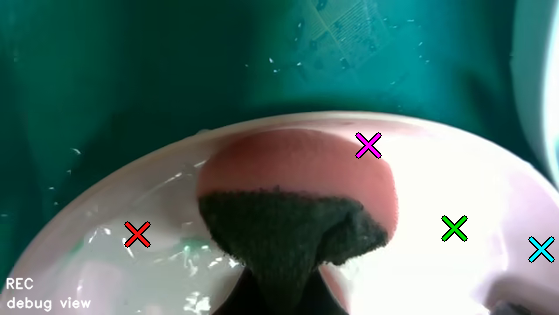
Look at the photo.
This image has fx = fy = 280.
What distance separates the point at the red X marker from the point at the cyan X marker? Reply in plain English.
Taking depth into account, the point at the red X marker and the point at the cyan X marker are 127 millimeters apart.

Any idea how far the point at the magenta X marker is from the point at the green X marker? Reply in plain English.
A straight line from the point at the magenta X marker to the point at the green X marker would be 48 millimeters long.

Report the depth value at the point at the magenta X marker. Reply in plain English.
Seen from the camera, the point at the magenta X marker lies at a depth of 81 millimeters.

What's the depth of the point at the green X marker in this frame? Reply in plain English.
The estimated depth of the point at the green X marker from the camera is 98 millimeters.

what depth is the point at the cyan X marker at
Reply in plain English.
Measured from the camera, the point at the cyan X marker is 89 millimeters away.

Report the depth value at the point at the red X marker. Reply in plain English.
In camera coordinates, the point at the red X marker has a depth of 87 millimeters.

